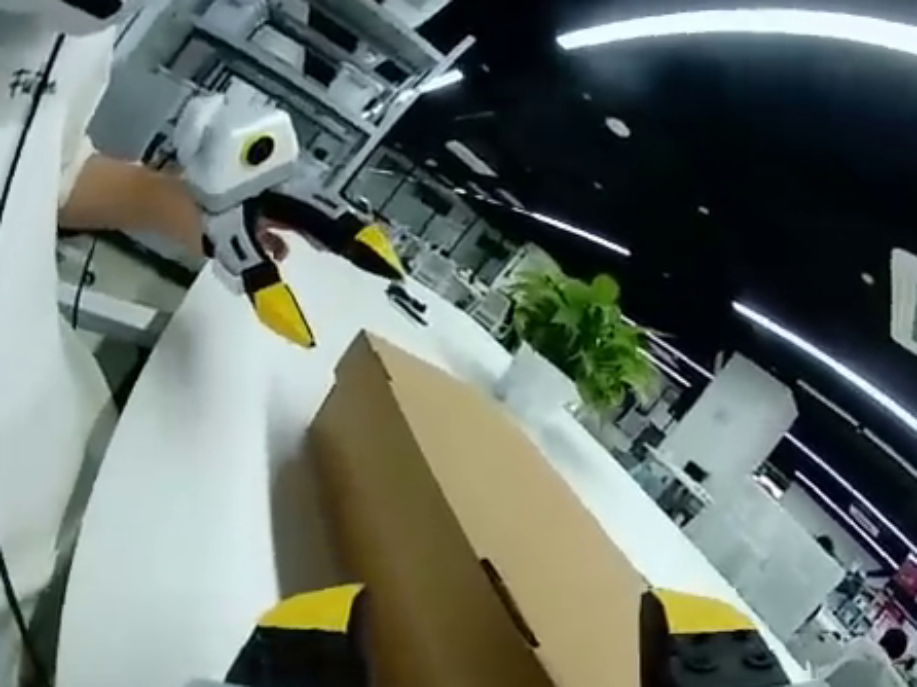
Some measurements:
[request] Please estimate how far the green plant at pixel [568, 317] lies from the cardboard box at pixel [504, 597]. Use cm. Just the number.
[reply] 70.5
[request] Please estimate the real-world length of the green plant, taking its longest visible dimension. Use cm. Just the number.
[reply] 30.4
